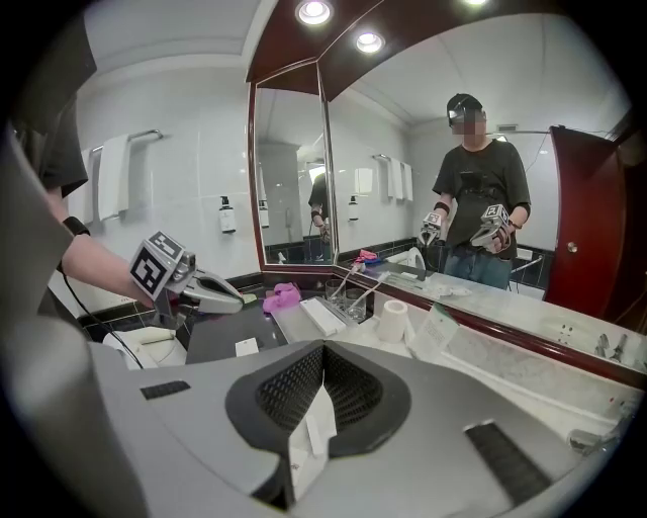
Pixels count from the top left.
**Distance, the spot at pixel x=212, y=246 to the spot at pixel x=373, y=362 (mm)?**
788 mm.

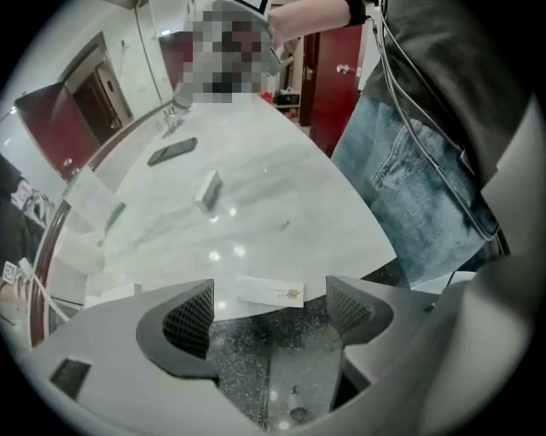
**Distance, the flat packet at x=272, y=292 to the spot at pixel x=343, y=209 (mm)?**
148 mm.

